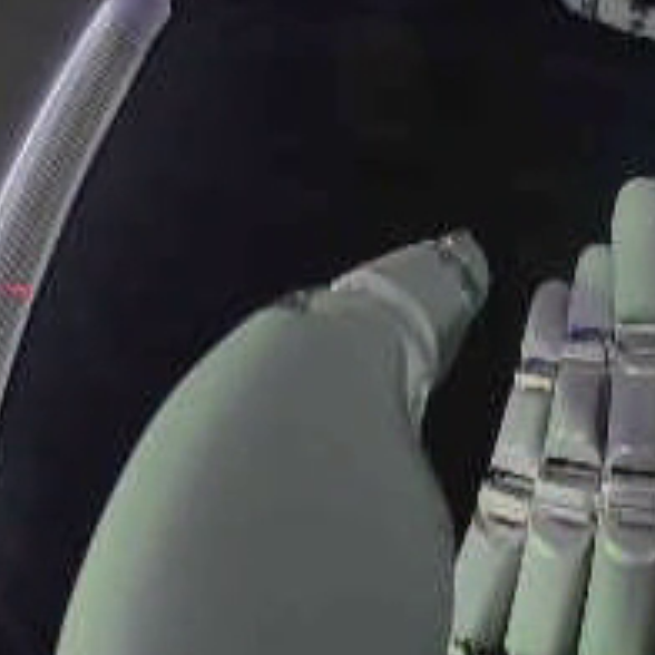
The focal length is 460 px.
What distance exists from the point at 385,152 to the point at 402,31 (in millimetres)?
292

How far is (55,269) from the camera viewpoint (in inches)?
51.83

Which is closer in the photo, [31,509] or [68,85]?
[31,509]

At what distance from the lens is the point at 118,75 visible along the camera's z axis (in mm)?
1550

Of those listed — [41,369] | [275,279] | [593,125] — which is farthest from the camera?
[41,369]

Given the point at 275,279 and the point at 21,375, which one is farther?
the point at 21,375

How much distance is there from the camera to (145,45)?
1.595 meters

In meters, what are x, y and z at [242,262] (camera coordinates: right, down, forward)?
(-0.177, -0.109, 0.934)

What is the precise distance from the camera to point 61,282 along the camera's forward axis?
1272 millimetres

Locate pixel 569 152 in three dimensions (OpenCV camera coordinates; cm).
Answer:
(40.2, -25.3, 68.0)

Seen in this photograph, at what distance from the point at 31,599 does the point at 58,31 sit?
56.16 inches

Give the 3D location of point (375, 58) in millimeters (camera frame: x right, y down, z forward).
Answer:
(93, -487, 959)

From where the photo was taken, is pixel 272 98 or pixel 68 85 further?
pixel 68 85

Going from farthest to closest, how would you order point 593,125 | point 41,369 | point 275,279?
1. point 41,369
2. point 275,279
3. point 593,125

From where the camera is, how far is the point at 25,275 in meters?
1.247

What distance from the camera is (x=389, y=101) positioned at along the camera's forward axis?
894 mm

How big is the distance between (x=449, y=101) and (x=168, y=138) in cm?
80.4

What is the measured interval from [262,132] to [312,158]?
0.609 feet

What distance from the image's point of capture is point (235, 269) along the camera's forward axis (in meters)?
0.937

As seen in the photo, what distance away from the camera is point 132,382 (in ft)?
3.228

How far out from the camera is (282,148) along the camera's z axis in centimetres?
99.2

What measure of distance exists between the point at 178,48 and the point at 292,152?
779mm

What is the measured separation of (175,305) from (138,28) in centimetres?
117.3
